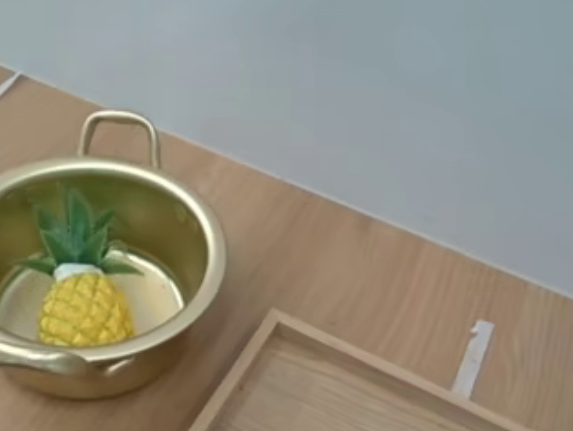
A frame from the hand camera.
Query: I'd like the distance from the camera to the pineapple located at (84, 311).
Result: 38.2 cm
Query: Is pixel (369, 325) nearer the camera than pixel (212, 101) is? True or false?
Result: true
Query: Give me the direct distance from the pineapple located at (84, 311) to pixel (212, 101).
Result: 23.9 cm
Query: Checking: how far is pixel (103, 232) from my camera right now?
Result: 42.2 cm
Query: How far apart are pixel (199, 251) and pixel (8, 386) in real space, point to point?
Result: 14.1 cm
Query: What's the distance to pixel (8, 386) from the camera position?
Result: 40.2 cm
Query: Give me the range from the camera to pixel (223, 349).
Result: 44.8 cm
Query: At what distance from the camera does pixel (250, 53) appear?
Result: 52.7 cm
